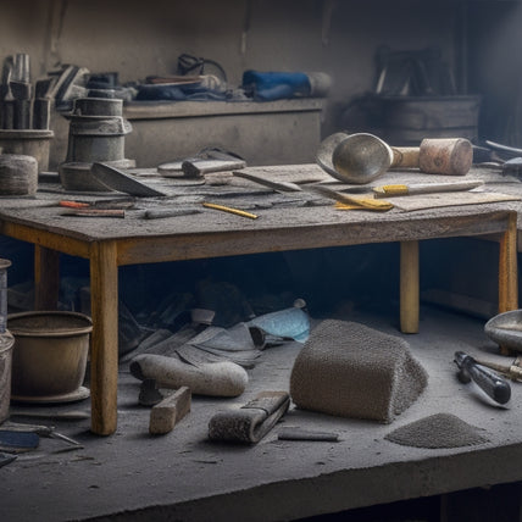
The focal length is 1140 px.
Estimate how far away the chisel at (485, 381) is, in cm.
344.3
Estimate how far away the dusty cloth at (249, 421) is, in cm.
306.6
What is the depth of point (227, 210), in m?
3.491
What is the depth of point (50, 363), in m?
3.387
